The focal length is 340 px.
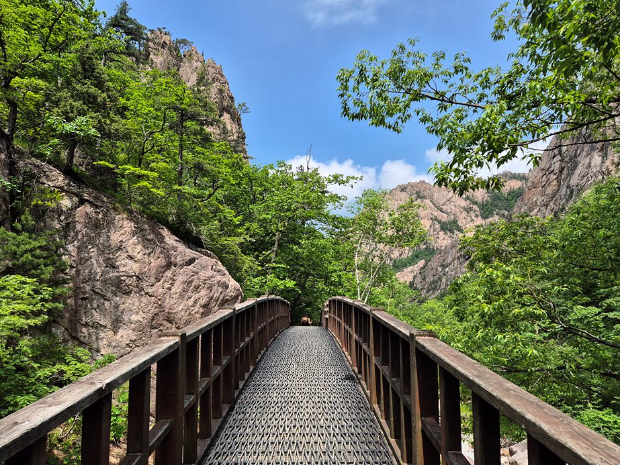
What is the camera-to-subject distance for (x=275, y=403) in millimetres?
3621

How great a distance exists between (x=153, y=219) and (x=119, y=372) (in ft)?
26.6

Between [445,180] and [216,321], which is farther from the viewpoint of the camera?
[445,180]

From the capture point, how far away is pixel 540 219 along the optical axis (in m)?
7.45

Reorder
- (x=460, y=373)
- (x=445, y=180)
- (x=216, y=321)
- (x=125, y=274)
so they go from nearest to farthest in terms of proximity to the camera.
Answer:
(x=460, y=373) → (x=216, y=321) → (x=445, y=180) → (x=125, y=274)

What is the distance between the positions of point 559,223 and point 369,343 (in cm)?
1133

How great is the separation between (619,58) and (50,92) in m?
9.33

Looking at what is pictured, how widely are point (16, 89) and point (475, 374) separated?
30.5 feet

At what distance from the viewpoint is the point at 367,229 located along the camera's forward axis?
2072 centimetres

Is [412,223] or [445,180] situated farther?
[412,223]

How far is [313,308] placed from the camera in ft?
72.4

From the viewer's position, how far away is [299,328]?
11.5m

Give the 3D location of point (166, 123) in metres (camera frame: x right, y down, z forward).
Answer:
(-4.73, -3.60, 11.13)

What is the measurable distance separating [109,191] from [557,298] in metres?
13.1

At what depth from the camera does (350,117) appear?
6185mm

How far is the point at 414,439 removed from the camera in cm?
204

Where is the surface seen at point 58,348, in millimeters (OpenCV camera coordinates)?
(-4537, 2095, 6066)

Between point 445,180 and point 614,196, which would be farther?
point 614,196

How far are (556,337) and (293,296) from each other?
14.4 meters

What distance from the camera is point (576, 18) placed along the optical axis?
2945 mm

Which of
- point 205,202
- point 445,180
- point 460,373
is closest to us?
point 460,373

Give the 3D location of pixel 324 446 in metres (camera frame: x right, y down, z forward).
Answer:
(0.12, 1.73, 2.71)

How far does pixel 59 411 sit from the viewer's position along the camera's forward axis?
3.29 feet
